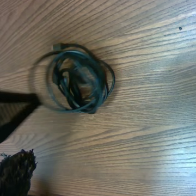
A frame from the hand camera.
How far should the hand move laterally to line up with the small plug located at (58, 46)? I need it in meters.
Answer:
Left 0.124 m
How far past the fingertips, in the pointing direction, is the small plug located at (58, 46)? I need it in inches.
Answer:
11.1 in
